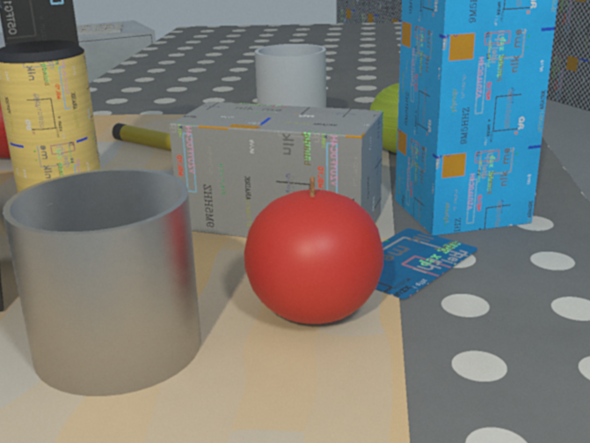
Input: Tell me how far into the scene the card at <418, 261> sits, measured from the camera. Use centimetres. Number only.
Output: 46.0
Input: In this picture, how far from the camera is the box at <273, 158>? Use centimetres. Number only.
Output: 47.1
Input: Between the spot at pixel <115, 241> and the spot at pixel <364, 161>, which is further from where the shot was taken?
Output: spot at pixel <364, 161>
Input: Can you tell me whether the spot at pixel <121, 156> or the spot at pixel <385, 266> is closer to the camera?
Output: spot at pixel <385, 266>
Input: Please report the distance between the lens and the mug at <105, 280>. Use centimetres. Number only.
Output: 31.6
